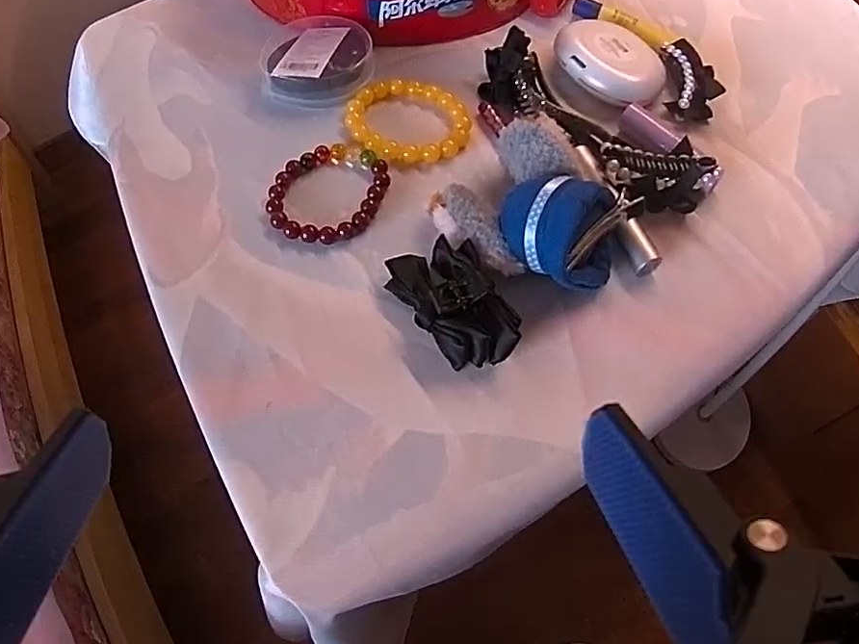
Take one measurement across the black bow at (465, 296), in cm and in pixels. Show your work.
Actual size: about 4.1 cm
Edges: (419, 327), (491, 280)
Size in the image = sqrt((491 - 419)^2 + (327 - 280)^2) = 86 px
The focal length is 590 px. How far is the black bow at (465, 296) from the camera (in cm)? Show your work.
Depth = focal length * actual size / size in the image = 590 * 4.1 / 86 = 28.1 cm
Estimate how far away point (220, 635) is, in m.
0.794
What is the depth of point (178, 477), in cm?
94.9
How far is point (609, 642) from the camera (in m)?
0.742
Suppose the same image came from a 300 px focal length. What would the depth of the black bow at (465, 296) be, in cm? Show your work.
Depth = focal length * actual size / size in the image = 300 * 4.1 / 86 = 14.3 cm
